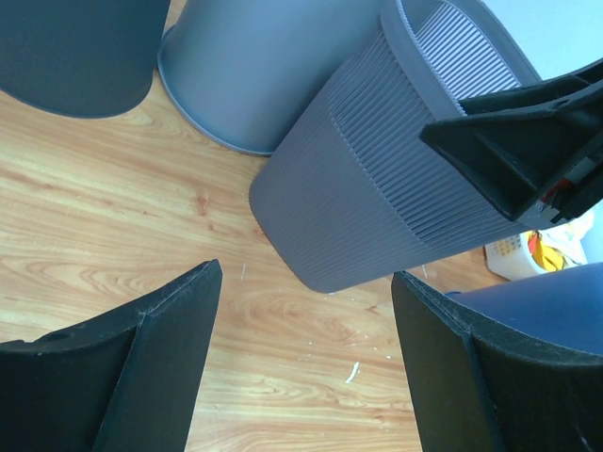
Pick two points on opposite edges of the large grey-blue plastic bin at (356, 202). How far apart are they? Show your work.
Real span ~ 20.2 cm
Edge pixels: (365, 45), (431, 260)
Span in the image = sqrt((431 - 365)**2 + (260 - 45)**2) = 225 px
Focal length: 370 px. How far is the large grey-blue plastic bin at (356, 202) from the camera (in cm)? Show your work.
Depth = focal length * real span / span in the image = 370 * 20.2 / 225 = 33.2 cm
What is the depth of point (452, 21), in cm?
42.0
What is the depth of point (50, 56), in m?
0.339
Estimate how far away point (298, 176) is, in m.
0.400
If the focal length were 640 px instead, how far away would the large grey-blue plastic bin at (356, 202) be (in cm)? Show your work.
Depth = focal length * real span / span in the image = 640 * 20.2 / 225 = 57.5 cm
